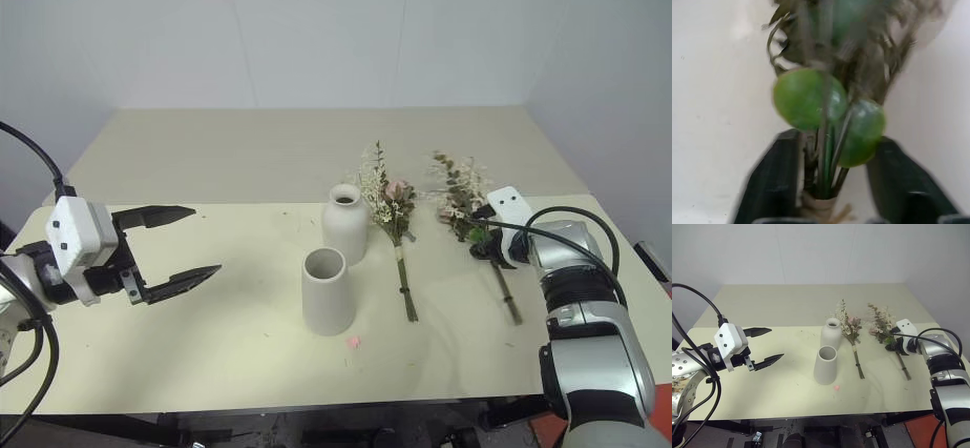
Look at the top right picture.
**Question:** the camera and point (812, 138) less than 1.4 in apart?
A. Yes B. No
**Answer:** B

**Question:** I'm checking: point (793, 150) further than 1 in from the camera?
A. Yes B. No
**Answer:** A

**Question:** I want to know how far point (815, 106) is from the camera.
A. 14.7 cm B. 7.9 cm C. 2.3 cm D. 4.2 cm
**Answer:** B

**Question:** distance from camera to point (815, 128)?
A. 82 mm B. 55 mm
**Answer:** A

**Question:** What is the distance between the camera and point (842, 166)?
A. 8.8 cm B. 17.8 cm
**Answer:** A

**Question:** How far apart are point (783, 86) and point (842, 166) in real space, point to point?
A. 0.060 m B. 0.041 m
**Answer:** B

